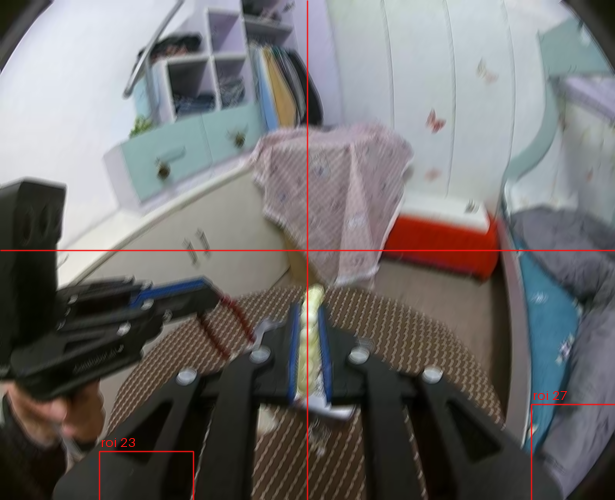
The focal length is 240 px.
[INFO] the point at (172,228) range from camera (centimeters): 74.9
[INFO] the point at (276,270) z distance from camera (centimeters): 135.9
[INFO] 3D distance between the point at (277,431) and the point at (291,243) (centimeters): 110.3
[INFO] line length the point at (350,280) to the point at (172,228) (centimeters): 74.0
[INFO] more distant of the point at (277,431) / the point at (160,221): point at (160,221)
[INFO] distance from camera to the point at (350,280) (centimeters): 99.6
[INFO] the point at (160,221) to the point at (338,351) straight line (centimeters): 81.7
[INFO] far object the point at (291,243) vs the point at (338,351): point at (291,243)
